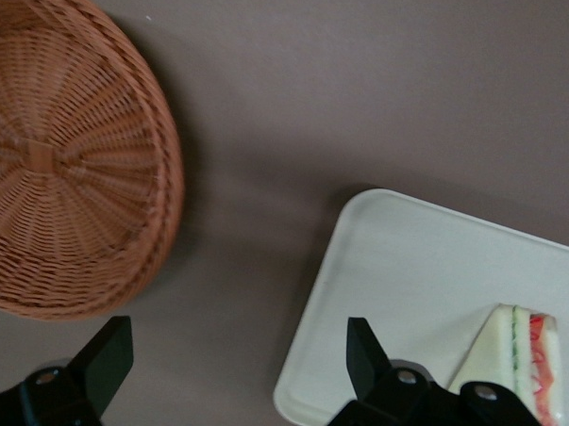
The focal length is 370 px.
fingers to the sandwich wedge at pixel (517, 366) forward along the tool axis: 11.6 cm.
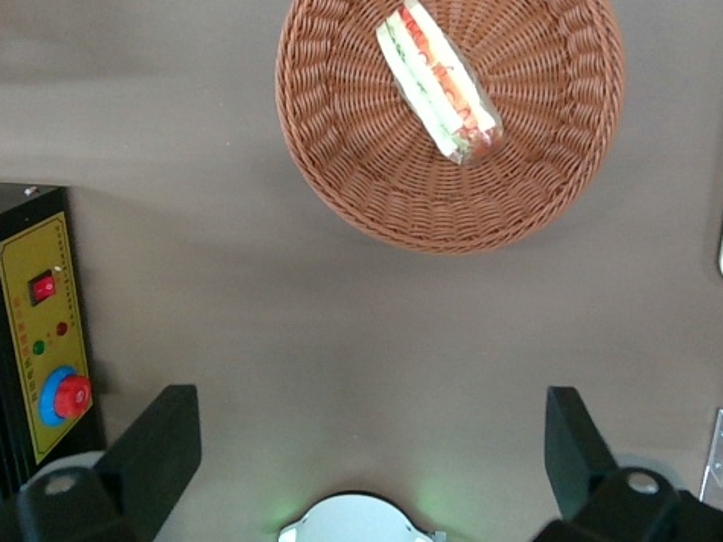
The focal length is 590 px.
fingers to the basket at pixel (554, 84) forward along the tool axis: 39.0 cm.
